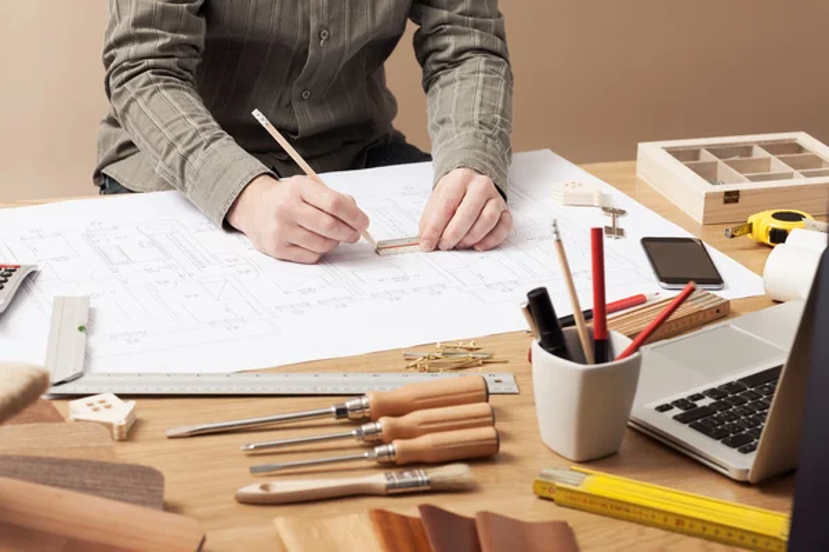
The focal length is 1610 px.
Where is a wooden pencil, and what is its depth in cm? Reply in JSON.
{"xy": [574, 297], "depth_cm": 100.7}
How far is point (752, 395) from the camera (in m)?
1.057
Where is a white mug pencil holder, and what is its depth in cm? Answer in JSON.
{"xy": [583, 398], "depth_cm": 98.7}
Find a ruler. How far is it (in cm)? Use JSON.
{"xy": [260, 384], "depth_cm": 109.9}
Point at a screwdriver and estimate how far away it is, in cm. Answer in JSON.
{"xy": [366, 406], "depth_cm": 103.3}
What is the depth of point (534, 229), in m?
1.419
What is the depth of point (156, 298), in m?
1.232
